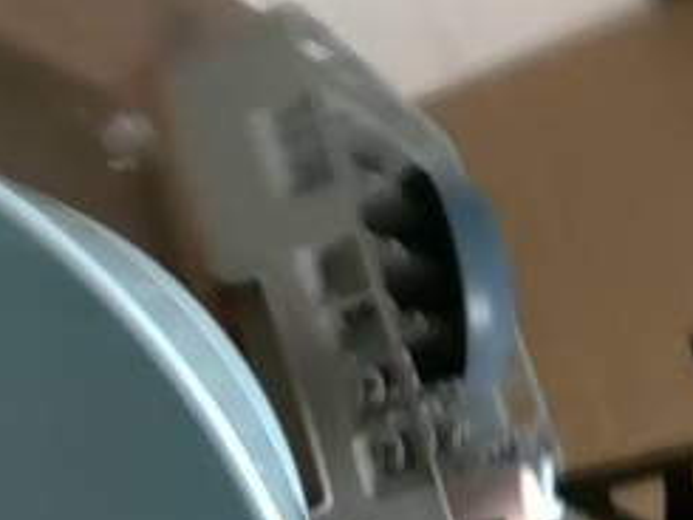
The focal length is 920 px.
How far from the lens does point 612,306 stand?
108.5cm

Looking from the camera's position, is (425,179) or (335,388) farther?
(425,179)

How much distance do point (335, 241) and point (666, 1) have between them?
72.3cm

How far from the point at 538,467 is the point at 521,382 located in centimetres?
20.8

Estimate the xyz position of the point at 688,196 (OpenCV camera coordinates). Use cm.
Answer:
(39.3, -7.3, 106.7)

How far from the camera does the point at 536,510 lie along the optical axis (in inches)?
28.29

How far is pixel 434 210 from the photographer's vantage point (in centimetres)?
70.2

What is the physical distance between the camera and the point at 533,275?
112.4cm

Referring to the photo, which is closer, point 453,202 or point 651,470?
point 651,470

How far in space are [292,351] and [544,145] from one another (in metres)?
0.671

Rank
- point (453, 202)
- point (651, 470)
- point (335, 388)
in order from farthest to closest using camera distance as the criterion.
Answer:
1. point (453, 202)
2. point (335, 388)
3. point (651, 470)

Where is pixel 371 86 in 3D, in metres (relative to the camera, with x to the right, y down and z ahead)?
(0.020, -0.143, 0.755)

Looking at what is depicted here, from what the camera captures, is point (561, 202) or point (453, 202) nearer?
point (453, 202)

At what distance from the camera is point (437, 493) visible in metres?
0.529

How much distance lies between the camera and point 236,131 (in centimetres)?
59.0

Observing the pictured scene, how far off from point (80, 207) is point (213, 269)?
0.136 meters

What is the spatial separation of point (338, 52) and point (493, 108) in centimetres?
51.2

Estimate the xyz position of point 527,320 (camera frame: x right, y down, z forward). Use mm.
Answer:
(218, 73, 1120)

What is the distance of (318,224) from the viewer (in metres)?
0.567

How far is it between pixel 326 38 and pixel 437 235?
0.168m

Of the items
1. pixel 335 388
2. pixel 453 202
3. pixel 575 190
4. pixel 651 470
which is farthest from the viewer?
pixel 575 190

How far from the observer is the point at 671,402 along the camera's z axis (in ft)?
3.434

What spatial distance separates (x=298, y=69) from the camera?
1.910 ft
